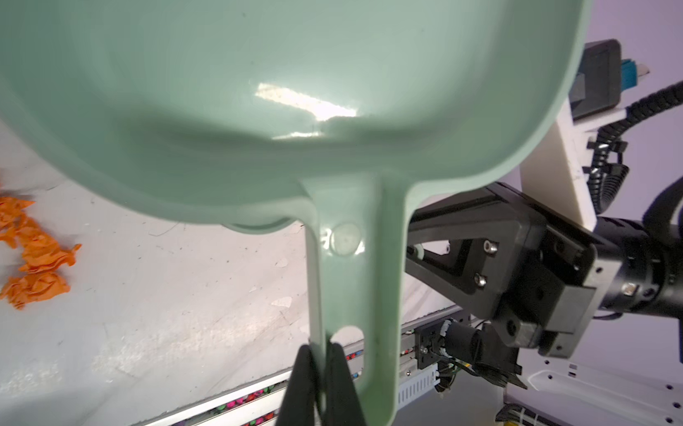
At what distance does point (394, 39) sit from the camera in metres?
0.086

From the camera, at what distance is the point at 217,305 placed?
0.298 m

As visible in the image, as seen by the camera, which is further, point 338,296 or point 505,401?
point 505,401

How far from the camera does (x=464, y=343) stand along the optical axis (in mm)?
542

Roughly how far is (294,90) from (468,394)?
787 mm

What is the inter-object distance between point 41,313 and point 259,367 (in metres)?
0.210

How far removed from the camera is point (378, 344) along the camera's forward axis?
3.76 inches

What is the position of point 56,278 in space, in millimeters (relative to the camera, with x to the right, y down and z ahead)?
(-225, 49, 207)

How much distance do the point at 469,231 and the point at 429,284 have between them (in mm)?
42

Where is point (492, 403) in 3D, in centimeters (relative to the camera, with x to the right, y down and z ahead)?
(38.2, 45.3, 75.8)

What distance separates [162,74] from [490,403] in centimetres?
93.4

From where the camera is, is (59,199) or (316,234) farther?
(59,199)

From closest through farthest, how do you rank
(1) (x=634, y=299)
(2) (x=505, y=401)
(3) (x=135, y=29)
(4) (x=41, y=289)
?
(3) (x=135, y=29), (1) (x=634, y=299), (4) (x=41, y=289), (2) (x=505, y=401)

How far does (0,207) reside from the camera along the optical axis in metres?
0.183

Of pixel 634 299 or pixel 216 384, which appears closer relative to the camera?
pixel 634 299

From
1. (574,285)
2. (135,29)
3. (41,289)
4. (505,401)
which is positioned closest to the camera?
(135,29)

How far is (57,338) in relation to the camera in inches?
8.44

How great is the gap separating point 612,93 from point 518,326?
4.69 inches

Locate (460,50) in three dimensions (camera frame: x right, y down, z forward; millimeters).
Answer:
(39, -50, 94)

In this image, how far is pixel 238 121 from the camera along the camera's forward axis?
3.03 inches

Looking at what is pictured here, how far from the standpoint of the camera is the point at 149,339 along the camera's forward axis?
0.257m

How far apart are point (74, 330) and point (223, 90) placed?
0.892 feet

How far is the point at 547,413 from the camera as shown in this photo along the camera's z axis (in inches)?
29.63
